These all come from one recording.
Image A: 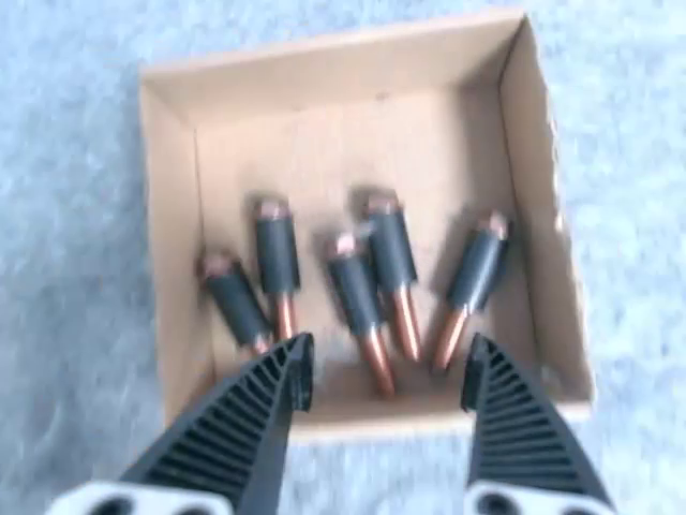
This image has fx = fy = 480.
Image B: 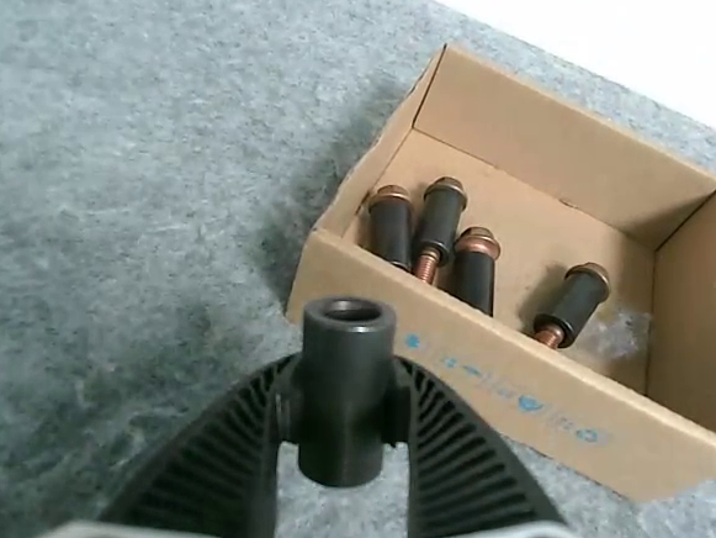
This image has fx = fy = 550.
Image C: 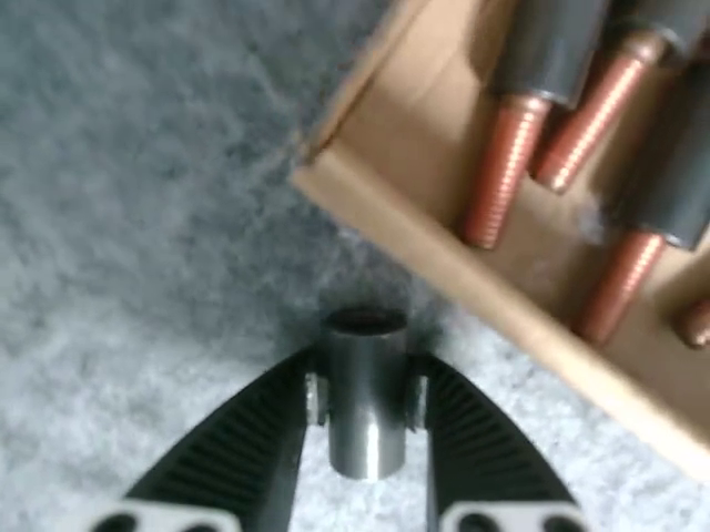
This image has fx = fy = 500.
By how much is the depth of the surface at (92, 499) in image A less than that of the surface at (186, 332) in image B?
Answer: 0.126 m.
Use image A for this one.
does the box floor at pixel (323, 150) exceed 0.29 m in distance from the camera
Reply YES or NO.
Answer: NO.
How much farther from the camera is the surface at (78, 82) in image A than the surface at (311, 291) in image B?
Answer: 0.054 m.
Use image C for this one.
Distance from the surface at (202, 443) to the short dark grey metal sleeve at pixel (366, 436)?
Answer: 0.032 m.
